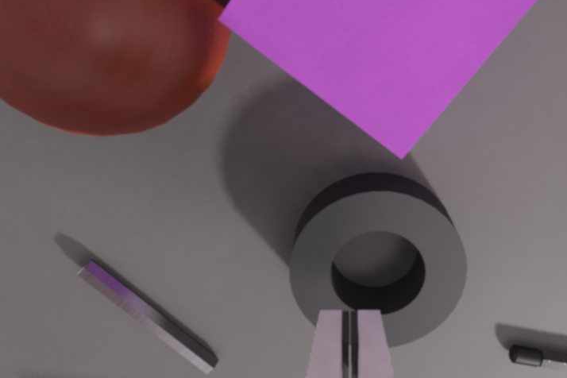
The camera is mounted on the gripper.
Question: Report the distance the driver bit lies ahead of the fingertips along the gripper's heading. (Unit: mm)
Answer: Approximately 37 millimetres.

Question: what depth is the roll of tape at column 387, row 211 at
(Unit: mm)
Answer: Maybe 174 millimetres.

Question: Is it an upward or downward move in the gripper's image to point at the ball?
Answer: Shift up.

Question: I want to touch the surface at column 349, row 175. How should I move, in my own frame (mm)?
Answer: 0 millimetres left, 32 millimetres up and 45 millimetres forward to reach the surface at column 349, row 175.

